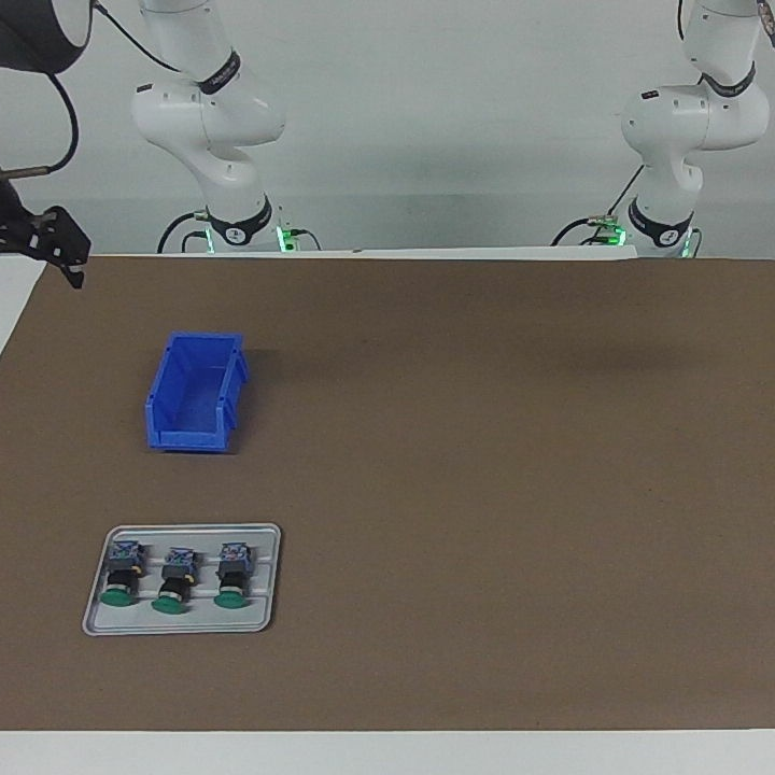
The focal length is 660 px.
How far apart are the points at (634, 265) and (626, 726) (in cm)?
78.9
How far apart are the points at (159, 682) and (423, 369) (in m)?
0.575
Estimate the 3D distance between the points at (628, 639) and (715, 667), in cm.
10.9
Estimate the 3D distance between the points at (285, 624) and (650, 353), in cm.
71.0
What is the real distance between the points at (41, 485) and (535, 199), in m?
1.456
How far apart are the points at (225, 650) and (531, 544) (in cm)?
42.0
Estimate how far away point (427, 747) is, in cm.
77.1
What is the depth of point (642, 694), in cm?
80.6
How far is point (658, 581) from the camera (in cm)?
89.3
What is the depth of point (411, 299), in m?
1.180
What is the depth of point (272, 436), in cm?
101.4
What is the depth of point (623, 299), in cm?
118.8
